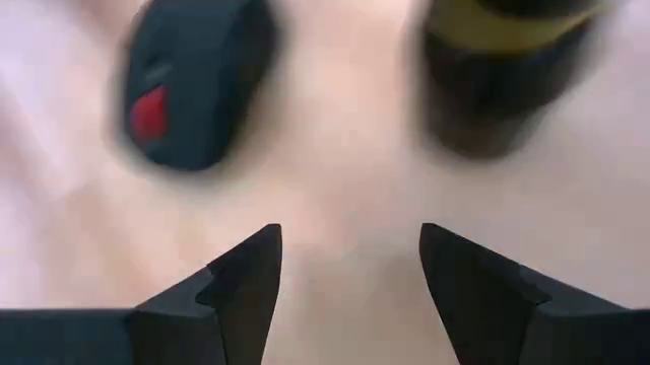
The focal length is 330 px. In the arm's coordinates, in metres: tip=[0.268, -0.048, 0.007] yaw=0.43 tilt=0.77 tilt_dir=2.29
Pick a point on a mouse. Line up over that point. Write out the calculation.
Mouse: pixel (194, 81)
Spot straight below the gripper: (363, 250)
Error right in the picture ≈ -0.058 m
Error up in the picture ≈ 0.062 m
Picture right, in the arm's axes = (cos(yaw), sin(yaw)) = (cos(0.43), sin(0.43)) = (0.909, 0.417)
Picture up, in the arm's axes = (-sin(yaw), cos(yaw)) = (-0.417, 0.909)
Move = error right · picture right + error up · picture up = -0.058 · (0.909, 0.417) + 0.062 · (-0.417, 0.909) = (-0.079, 0.032) m
New position = tip + move = (0.268, -0.048) + (-0.079, 0.032) = (0.189, -0.016) m
Length of the move = √((-0.079)² + 0.032²) = 0.085 m
Lined up to begin with (within 0.02 m)? 0.085 ≥ 0.02, so no
